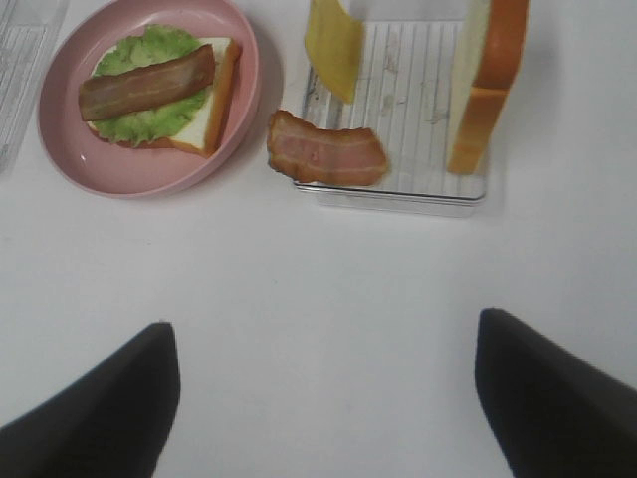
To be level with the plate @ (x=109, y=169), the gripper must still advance 32.2 cm.
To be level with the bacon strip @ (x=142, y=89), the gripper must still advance 33.6 cm.
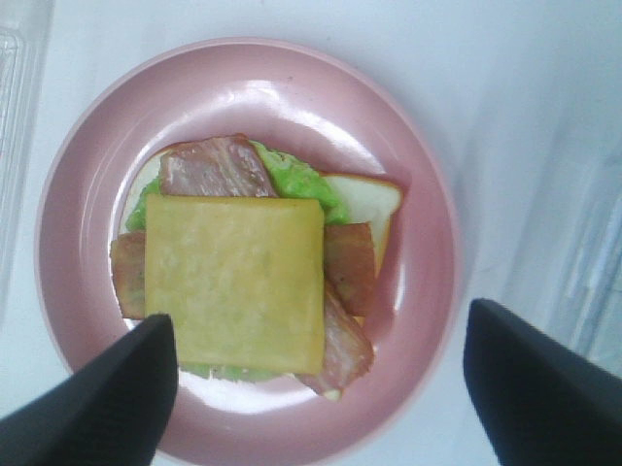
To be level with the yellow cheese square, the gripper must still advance 9.4 cm.
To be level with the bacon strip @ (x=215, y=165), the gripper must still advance 11.5 cm.
